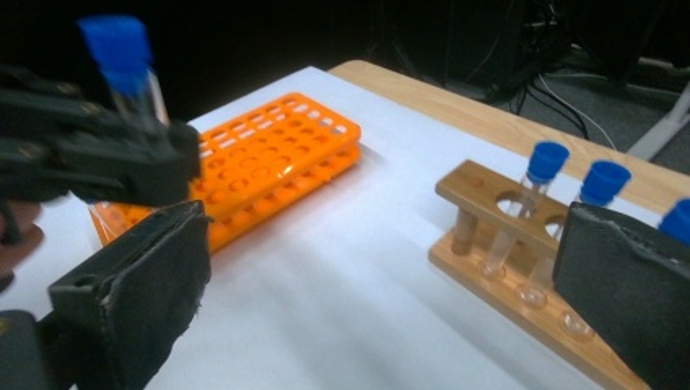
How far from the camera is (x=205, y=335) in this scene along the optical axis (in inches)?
10.27

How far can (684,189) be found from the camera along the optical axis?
336 millimetres

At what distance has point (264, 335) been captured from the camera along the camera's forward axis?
0.26m

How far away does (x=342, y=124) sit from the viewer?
359mm

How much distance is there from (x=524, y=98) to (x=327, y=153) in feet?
5.16

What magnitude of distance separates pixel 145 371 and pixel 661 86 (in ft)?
6.93

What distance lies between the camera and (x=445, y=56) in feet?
4.70

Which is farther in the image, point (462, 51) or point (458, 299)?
point (462, 51)

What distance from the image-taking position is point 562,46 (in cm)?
174.3

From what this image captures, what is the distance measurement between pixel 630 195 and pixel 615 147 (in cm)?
122.0

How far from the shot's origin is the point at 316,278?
0.29 m

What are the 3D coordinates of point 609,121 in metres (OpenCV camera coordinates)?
(1.068, -0.296, 1.414)

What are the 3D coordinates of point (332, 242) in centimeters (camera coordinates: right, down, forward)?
(-1.0, 4.3, 31.1)

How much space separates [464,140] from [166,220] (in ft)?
1.22

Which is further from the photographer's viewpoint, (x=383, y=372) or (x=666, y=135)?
(x=666, y=135)

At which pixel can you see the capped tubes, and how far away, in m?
(531, 199), 0.196 m

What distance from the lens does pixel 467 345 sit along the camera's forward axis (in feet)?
0.77

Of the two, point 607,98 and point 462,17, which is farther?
point 607,98
